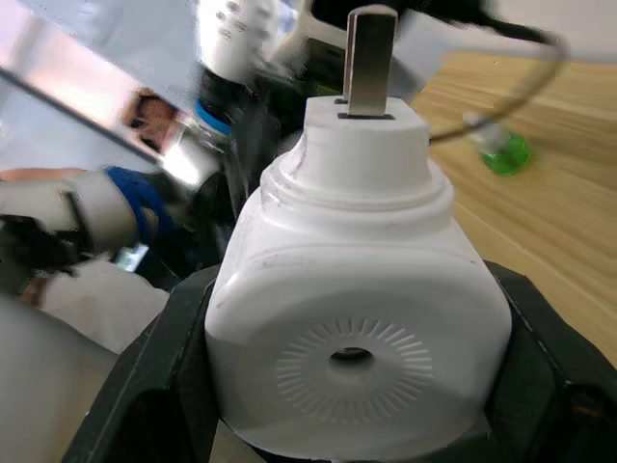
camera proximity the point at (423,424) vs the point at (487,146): point at (423,424)
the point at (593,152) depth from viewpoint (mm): 343
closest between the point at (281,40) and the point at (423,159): point at (423,159)
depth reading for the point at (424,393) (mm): 74
